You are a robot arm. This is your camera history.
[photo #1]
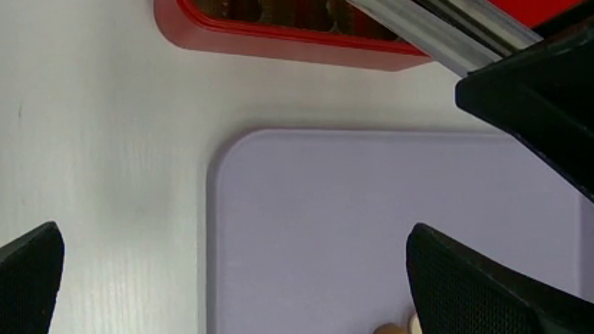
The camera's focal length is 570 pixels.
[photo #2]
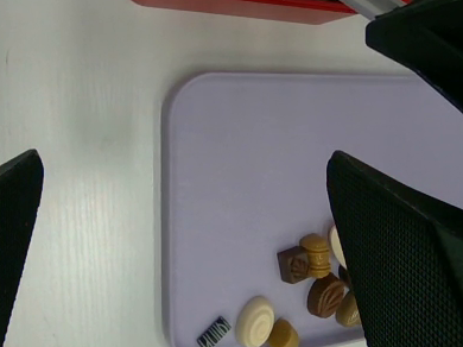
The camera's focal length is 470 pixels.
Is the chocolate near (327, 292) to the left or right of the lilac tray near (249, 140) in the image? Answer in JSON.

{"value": "right"}

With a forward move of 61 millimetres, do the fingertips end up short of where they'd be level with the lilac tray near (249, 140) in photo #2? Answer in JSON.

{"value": true}

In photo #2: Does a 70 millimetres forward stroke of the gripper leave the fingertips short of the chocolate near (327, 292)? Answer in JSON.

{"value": false}

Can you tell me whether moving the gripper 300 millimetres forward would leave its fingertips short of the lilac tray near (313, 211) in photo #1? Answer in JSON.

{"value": false}

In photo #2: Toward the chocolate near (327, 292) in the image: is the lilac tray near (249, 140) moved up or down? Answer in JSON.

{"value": "down"}

